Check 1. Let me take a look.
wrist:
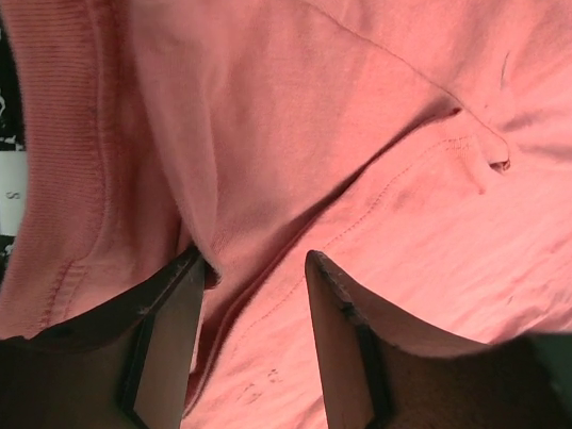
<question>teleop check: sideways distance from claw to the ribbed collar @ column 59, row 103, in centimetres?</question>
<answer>4.9 centimetres left.</answer>
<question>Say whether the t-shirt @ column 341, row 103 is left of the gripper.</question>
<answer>No.</answer>
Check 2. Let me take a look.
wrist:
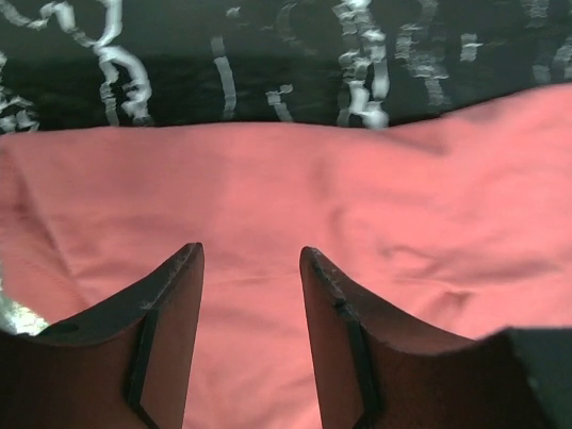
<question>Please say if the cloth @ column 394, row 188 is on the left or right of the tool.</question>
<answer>Right.</answer>
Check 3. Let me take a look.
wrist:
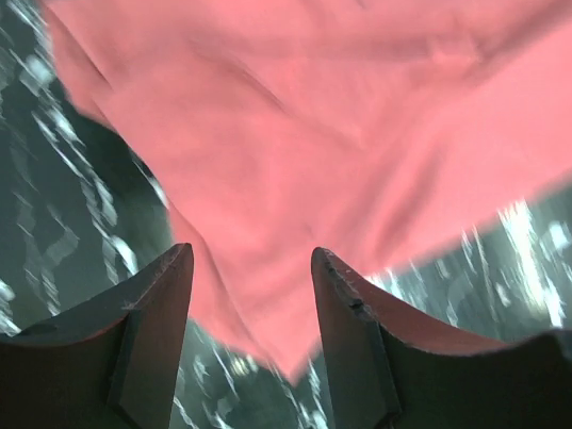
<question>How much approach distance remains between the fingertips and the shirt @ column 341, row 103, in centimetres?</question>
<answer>Approx. 14.2 centimetres.</answer>
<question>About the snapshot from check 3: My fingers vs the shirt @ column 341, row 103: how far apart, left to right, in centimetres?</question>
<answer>5.6 centimetres right.</answer>
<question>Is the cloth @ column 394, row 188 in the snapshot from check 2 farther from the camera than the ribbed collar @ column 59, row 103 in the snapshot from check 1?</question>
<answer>Yes.</answer>
